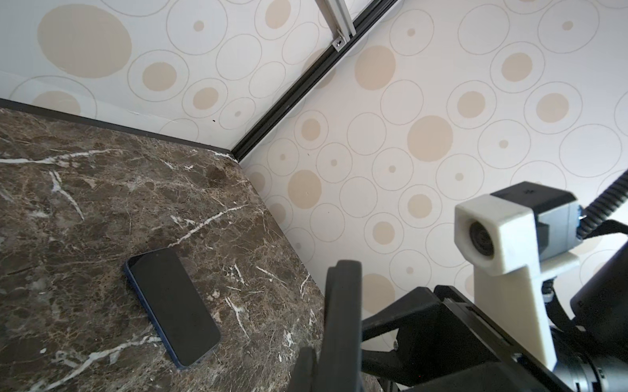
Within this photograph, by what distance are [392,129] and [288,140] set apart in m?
0.294

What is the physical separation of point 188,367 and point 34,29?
429 millimetres

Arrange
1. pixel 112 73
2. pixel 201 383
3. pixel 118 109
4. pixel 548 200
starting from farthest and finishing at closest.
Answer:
1. pixel 118 109
2. pixel 112 73
3. pixel 201 383
4. pixel 548 200

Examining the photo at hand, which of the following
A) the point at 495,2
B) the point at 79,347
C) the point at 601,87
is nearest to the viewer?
the point at 79,347

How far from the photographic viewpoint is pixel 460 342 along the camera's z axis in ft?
0.509

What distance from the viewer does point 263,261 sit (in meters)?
0.565

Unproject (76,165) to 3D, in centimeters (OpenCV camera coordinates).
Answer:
(-31.9, -3.8, 37.2)

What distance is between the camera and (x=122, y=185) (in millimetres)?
409

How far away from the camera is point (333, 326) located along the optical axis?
0.072 m

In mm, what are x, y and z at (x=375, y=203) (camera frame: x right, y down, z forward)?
(165, 19, 705)

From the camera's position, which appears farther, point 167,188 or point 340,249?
point 340,249

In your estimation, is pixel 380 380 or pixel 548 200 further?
pixel 380 380

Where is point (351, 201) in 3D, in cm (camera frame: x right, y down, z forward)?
(10.3, 1.5, 72.6)

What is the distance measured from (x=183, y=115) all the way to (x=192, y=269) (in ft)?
1.119

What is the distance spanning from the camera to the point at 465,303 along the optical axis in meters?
0.177

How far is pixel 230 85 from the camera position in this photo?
61.5 centimetres

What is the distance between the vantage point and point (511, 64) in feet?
1.956

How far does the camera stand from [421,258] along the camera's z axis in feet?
2.188

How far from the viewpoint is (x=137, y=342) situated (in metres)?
0.294

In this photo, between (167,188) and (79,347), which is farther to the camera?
(167,188)

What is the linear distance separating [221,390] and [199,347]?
2.27 inches

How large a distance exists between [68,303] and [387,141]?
25.59 inches

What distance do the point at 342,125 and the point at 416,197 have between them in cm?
26.3
